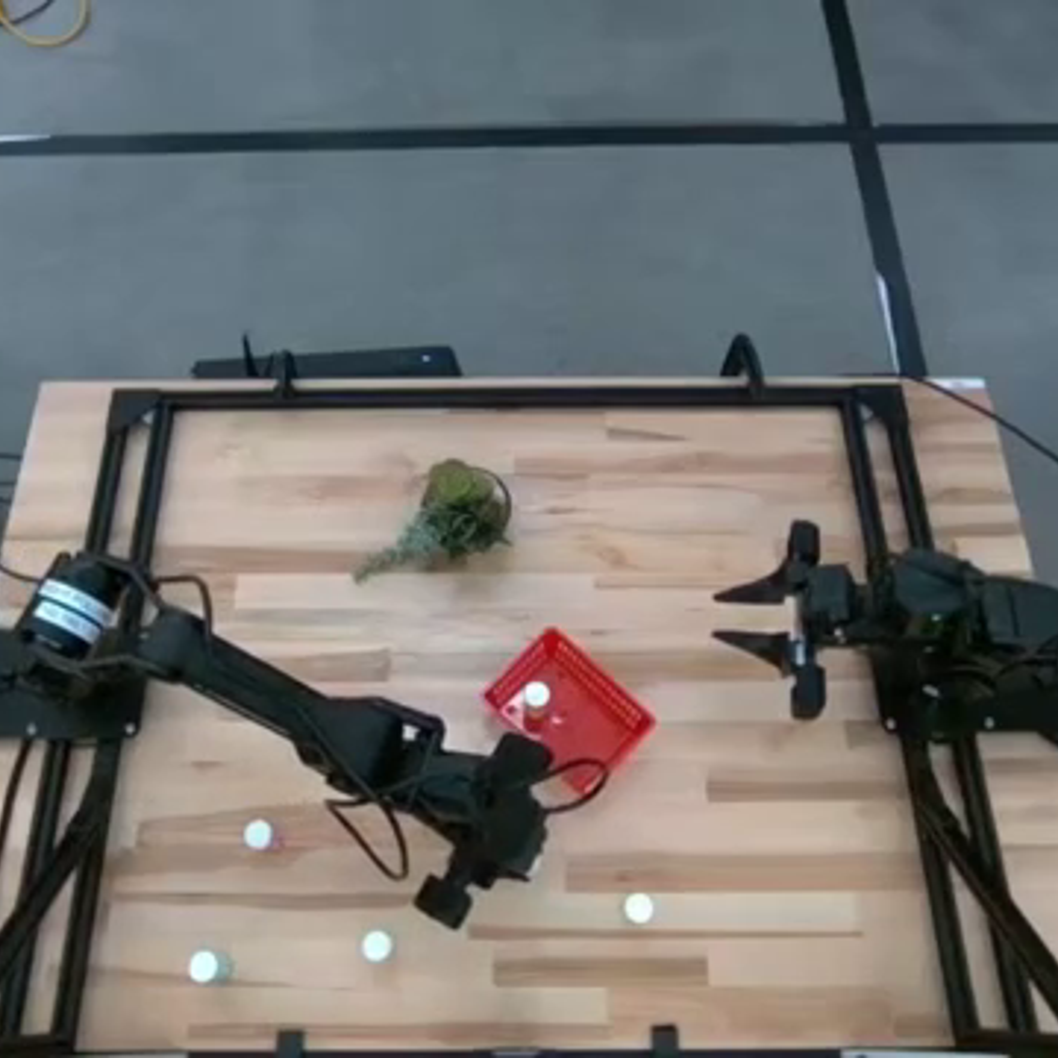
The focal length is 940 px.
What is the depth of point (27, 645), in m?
0.67
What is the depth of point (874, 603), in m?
0.87
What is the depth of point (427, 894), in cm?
84.0
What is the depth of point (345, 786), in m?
0.75
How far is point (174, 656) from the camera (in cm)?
66.8
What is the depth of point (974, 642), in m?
0.82
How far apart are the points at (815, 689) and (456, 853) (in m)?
0.36
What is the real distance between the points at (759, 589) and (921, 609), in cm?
15.9
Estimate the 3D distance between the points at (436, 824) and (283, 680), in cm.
20.4
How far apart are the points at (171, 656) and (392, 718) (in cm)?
19.1
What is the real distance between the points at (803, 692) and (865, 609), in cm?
9.9
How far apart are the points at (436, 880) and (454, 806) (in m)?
0.14
